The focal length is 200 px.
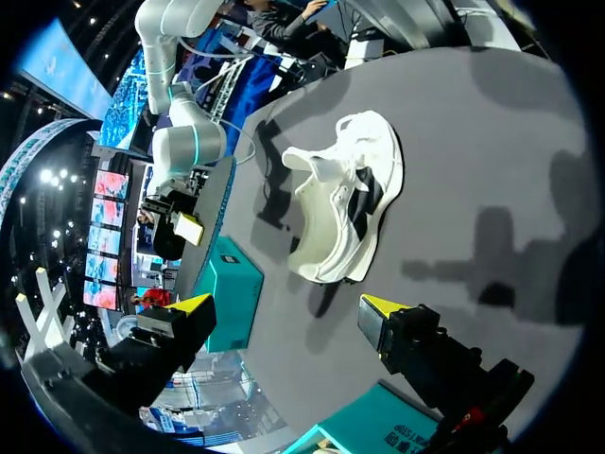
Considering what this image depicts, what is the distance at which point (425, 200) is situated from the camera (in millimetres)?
242

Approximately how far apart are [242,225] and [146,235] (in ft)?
19.861

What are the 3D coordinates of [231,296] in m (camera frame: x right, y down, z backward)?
(-0.177, 0.191, -0.503)

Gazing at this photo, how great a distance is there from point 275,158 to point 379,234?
433 mm

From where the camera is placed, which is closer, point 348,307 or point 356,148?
point 356,148

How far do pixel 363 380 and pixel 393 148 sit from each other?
38.4cm

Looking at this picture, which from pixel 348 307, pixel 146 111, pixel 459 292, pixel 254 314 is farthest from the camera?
pixel 146 111

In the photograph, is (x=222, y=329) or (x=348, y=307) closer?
(x=348, y=307)

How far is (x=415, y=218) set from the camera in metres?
0.253

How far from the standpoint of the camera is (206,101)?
230.4 centimetres

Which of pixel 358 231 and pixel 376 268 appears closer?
pixel 358 231

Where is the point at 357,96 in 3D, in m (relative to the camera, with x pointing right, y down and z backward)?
(0.138, -0.289, -0.364)

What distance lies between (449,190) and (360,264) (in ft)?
0.575

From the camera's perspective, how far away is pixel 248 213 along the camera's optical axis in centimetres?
70.4

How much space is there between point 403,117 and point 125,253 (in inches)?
277.04

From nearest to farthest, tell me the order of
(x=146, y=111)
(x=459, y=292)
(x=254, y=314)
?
(x=459, y=292) < (x=254, y=314) < (x=146, y=111)

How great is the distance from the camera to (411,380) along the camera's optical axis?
1.85 inches

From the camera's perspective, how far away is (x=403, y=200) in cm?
27.3

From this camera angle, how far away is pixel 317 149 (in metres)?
0.450

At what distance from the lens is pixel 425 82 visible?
0.231 meters

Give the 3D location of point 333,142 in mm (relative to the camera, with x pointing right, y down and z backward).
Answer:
(82, -186, -410)

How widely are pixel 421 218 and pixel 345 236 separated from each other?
0.118 meters

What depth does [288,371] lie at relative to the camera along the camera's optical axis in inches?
16.01
